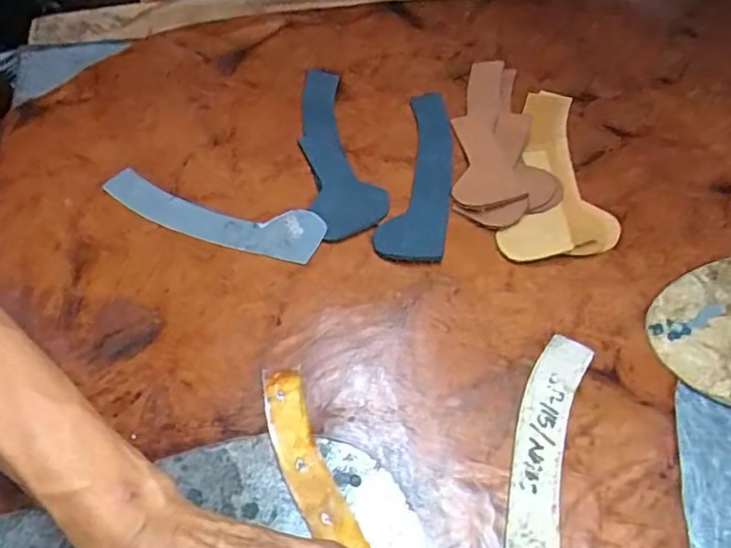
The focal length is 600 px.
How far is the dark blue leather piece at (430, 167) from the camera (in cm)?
53.8
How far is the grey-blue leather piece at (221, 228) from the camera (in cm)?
51.6
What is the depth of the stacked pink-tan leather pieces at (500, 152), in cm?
56.2
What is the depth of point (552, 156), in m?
0.530
